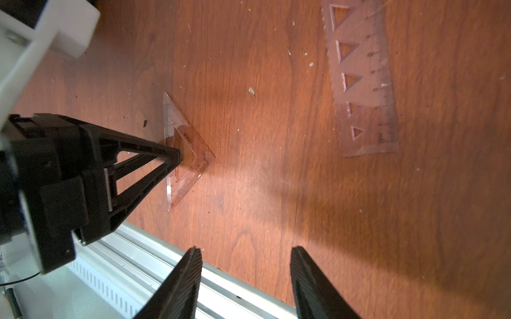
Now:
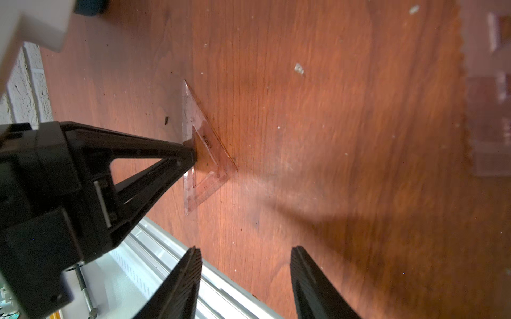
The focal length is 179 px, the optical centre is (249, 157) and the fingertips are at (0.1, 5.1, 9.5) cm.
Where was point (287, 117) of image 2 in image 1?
[244, 123]
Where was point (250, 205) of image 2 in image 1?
[216, 190]
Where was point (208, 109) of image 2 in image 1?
[185, 115]
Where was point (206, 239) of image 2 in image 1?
[177, 226]
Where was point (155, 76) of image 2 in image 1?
[136, 86]
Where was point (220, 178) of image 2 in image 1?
[199, 168]
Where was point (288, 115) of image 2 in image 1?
[244, 121]
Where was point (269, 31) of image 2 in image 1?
[232, 63]
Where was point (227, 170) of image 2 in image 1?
[206, 158]
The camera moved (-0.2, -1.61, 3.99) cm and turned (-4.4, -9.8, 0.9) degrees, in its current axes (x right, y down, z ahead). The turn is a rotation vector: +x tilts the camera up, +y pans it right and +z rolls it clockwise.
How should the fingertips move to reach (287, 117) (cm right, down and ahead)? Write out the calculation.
Match in image 1: (244, 123)
Lens distortion: small
Corrected for the turn = (244, 123) rotated by (4.4, 9.8, -0.9) degrees = (274, 108)
Shift in x = 274 - 287 = -13 px
Pixels from centre = 274 - 249 = 25 px
Depth = (focal length * move right - pixels from centre * move ahead) / shift = (179 * (-0.2) - 25 * 3.99) / (-13) = (-35.8 - 99.75) / (-13) = -135.55 / (-13) = 10.4 cm
Right of the camera = (x - centre x) * depth / focal length = (287 - 249) * 10.4 / 179 = 2.2 cm
Down from the camera = (y - centre y) * depth / focal length = (117 - 157) * 10.4 / 179 = -2.3 cm
Offset = (right, down, depth) - fingertips = (2.2, -2.3, 10.4) - (0.1, 5.1, 9.5) = (2.1, -7.4, 0.9) cm
Between the fingers? no
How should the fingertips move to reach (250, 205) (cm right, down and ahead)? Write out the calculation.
Match in image 1: (216, 190)
Lens distortion: small
Corrected for the turn = (216, 190) rotated by (4.4, 9.8, -0.9) degrees = (248, 176)
Shift in y = 176 - 205 = -29 px
Pixels from centre = 176 - 157 = 19 px
Depth = (focal length * move down - pixels from centre * move ahead) / shift = (179 * (-1.61) - 19 * 3.99) / (-29) = (-288.19 - 75.81) / (-29) = -364 / (-29) = 12.6 cm
Right of the camera ≈ 0.1 cm
Down from the camera ≈ 3.1 cm
Offset = (right, down, depth) - fingertips = (0.1, 3.1, 12.6) - (0.1, 5.1, 9.5) = (0.0, -2.0, 3.1) cm
Between the fingers? no
